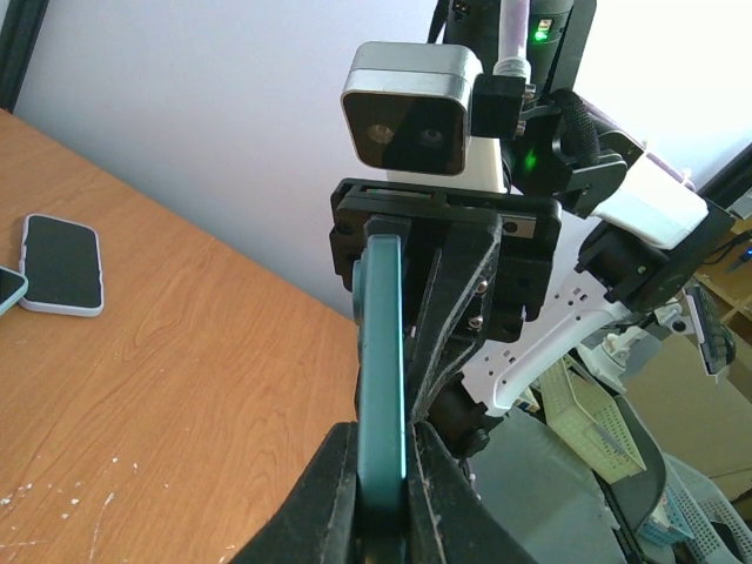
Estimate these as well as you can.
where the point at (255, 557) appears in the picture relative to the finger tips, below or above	below
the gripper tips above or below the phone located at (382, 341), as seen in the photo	below
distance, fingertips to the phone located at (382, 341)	2.5 centimeters
